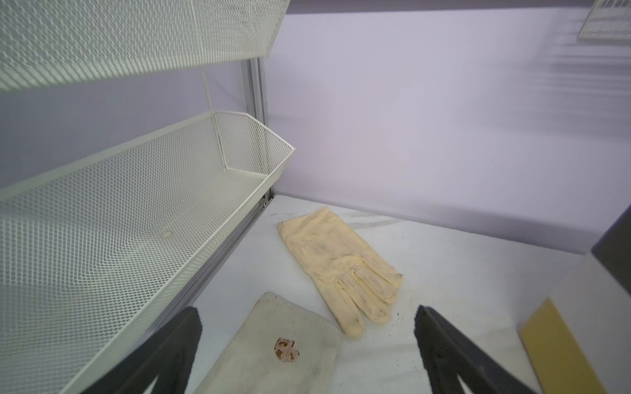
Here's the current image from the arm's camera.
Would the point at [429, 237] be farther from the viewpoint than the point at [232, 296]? yes
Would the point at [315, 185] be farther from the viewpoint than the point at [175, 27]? yes
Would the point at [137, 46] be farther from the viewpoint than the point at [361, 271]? no
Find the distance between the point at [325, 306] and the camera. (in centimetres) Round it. 34 centimeters
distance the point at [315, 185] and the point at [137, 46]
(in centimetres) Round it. 45 centimeters
